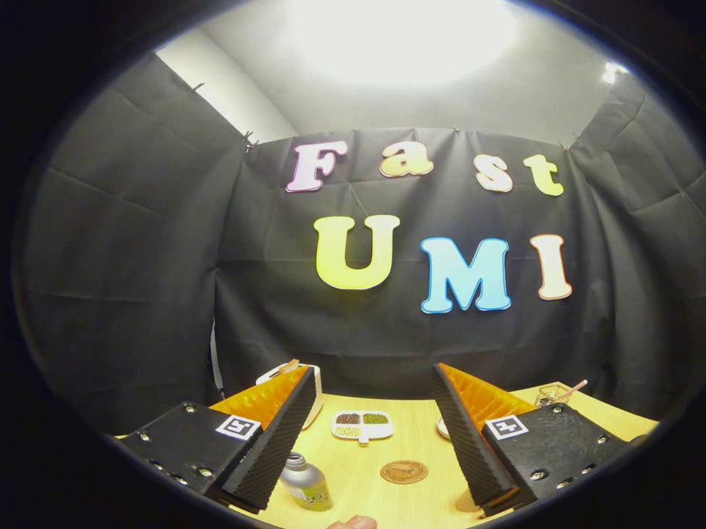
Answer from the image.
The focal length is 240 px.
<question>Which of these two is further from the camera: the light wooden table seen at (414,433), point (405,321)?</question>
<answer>Point (405,321).</answer>
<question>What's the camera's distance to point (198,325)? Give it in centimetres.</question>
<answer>81.4 centimetres.</answer>
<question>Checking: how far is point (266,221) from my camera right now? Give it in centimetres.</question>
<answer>98.0 centimetres.</answer>
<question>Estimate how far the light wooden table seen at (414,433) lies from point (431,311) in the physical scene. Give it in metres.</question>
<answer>0.462 metres.</answer>
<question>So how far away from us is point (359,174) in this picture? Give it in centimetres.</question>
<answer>97.2 centimetres.</answer>
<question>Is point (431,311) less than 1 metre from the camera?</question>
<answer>Yes.</answer>
